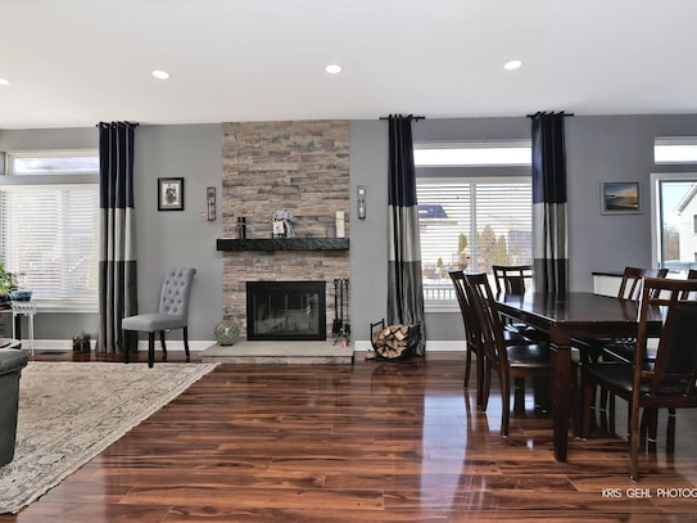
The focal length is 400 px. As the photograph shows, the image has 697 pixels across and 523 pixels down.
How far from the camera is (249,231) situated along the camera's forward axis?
503 cm

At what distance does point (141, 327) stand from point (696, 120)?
22.1 ft

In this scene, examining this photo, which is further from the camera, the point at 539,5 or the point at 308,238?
the point at 308,238

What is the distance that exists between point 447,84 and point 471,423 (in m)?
3.06

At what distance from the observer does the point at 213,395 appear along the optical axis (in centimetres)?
336

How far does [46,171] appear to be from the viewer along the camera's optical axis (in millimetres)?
5347

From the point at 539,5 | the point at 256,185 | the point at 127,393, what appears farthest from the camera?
the point at 256,185

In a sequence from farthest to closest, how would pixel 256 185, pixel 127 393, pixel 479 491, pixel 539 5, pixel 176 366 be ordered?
pixel 256 185 → pixel 176 366 → pixel 127 393 → pixel 539 5 → pixel 479 491

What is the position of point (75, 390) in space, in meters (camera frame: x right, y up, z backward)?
(-2.32, -1.09, -3.52)

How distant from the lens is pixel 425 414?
9.30 ft

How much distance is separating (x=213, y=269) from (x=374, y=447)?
3.45 meters

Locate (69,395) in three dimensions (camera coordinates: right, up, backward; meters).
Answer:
(-2.27, -1.09, -3.39)

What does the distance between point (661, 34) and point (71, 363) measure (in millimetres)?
6217

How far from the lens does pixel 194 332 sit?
16.7 feet

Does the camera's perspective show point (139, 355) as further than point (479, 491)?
Yes

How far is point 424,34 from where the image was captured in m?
3.00

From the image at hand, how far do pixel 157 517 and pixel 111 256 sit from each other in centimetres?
402

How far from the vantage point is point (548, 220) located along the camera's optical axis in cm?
464

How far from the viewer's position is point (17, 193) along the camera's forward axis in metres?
5.34

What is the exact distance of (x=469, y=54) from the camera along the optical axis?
3.29 m

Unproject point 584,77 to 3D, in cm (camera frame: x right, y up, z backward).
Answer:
(223, 173, -372)

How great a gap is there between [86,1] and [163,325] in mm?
2921

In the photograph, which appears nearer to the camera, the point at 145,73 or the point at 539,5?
the point at 539,5
